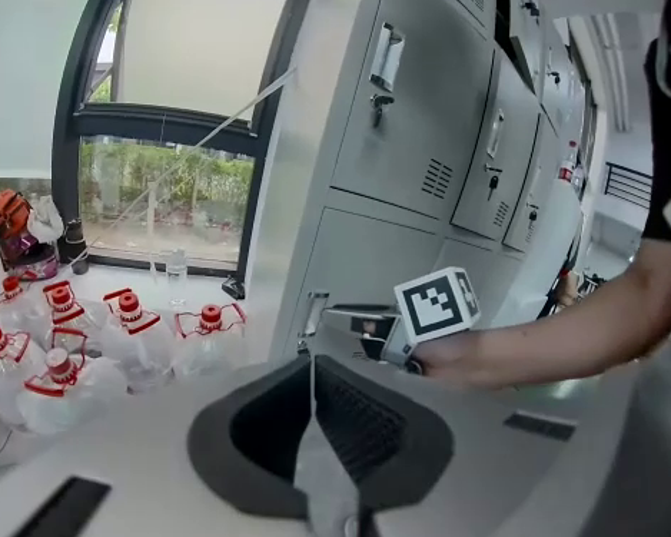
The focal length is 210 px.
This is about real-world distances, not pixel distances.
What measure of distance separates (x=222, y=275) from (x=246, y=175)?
51.2cm

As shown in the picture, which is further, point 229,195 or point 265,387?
point 229,195

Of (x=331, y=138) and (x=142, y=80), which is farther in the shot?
(x=142, y=80)

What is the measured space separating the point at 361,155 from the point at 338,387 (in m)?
0.298

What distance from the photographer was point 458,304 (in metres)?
0.215

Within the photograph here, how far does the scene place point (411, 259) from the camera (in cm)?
43.6

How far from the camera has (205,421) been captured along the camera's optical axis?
5.3 cm

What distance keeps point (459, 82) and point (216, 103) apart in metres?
0.891

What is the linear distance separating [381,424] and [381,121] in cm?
34.6

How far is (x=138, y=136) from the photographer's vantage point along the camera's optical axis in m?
0.563

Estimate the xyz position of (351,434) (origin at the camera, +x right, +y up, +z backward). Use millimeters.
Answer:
(8, -71, -82)

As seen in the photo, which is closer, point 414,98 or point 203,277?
point 414,98

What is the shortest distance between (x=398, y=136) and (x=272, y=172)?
1.331 ft

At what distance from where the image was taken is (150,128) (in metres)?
0.570

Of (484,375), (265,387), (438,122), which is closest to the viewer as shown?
(265,387)

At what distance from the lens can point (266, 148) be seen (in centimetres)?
80.0

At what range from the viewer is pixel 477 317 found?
22.5 cm

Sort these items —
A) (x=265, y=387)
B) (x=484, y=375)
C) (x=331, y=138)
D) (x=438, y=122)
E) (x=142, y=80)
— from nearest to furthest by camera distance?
(x=265, y=387), (x=484, y=375), (x=331, y=138), (x=438, y=122), (x=142, y=80)

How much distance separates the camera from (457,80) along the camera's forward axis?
0.945 ft

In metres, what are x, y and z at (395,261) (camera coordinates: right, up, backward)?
(0.117, 0.013, -0.418)

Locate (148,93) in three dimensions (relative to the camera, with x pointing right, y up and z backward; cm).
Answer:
(-76.3, 72.0, -52.3)

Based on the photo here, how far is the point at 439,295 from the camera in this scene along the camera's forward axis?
0.741 feet

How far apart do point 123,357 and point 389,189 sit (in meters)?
0.801
